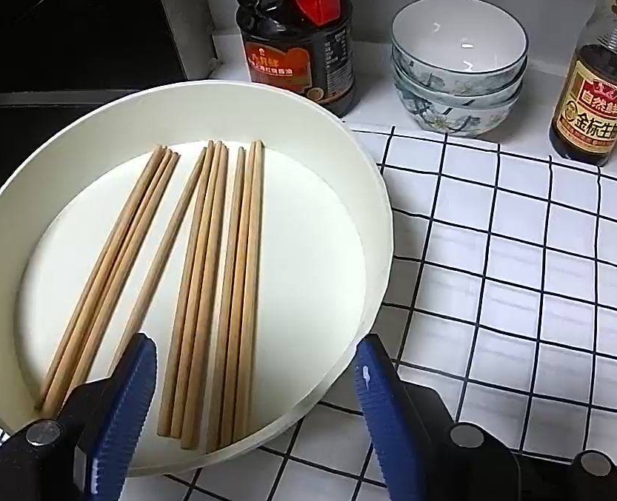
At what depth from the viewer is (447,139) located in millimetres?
367

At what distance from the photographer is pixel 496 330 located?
0.29m

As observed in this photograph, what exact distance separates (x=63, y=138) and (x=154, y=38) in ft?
0.49

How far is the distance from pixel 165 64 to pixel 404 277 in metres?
0.32

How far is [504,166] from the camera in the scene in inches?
13.67

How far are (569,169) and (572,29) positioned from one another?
5.84 inches

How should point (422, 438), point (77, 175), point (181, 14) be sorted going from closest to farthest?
point (422, 438) < point (77, 175) < point (181, 14)

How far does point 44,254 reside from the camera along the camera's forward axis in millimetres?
325

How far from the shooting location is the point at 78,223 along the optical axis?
340mm

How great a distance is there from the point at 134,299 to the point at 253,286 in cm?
8.5

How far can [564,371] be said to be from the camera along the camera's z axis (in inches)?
10.64

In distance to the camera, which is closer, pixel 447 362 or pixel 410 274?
pixel 447 362

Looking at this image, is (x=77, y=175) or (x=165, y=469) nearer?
(x=165, y=469)

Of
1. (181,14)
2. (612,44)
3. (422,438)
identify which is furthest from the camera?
(181,14)

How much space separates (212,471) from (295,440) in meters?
0.06

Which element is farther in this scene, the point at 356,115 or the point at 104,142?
the point at 356,115

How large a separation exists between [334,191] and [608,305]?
0.23 metres

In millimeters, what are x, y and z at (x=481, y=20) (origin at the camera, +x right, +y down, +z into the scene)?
(153, -194, 337)

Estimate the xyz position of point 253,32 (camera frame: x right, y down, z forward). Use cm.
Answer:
(-4.2, -18.1, 34.7)

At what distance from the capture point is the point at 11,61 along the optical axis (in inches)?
18.03

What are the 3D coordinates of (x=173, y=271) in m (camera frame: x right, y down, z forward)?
(-0.094, 0.015, 0.309)

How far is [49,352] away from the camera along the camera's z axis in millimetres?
277

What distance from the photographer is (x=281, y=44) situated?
13.48 inches
